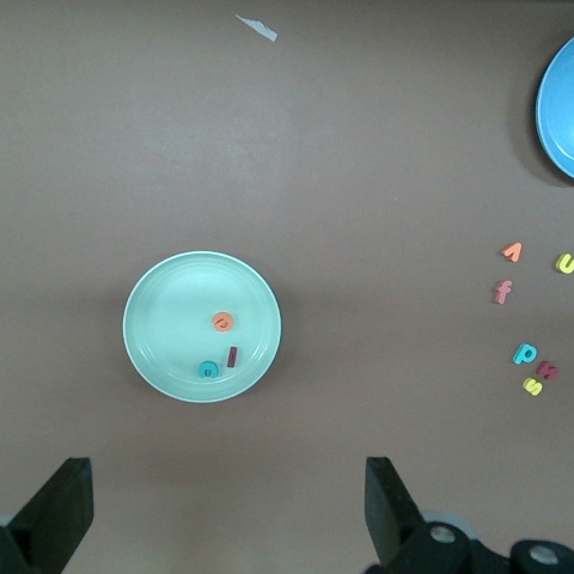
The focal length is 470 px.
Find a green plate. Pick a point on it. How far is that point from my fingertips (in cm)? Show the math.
Where the fingertips would meet: pixel (230, 467), depth ≈ 16.4 cm
Green plate: pixel (172, 337), depth ≈ 60.5 cm
Forward = object depth - fingertip depth = 60.5 - 16.4 = 44.1 cm
Right of the fingertips ≈ -10.3 cm
Down from the fingertips ≈ -0.3 cm
Total distance = sqrt(forward^2 + right^2 + down^2) = sqrt(44.1^2 + (-10.3)^2 + (-0.3)^2) = 45.3 cm
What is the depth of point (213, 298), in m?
0.60
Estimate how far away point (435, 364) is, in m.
0.65
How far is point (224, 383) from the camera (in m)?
0.61
